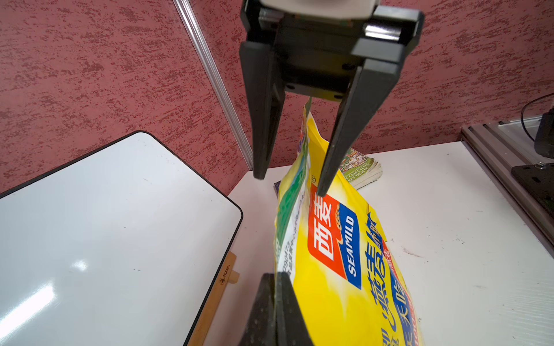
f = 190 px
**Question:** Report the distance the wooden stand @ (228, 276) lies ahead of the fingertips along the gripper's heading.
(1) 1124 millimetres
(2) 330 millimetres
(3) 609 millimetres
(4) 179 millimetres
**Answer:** (4)

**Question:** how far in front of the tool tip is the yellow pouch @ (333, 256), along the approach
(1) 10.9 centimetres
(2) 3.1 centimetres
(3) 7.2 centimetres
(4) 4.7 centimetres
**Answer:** (4)

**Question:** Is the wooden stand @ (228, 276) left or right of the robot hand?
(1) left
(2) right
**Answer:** (1)

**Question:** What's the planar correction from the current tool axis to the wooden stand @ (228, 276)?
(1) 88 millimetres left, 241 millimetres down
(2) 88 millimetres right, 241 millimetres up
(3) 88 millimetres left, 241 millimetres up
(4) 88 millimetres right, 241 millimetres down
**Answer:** (1)

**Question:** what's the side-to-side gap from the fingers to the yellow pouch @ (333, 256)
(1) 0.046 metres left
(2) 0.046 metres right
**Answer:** (2)

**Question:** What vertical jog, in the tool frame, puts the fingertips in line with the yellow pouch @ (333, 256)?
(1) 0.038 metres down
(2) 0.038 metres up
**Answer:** (1)

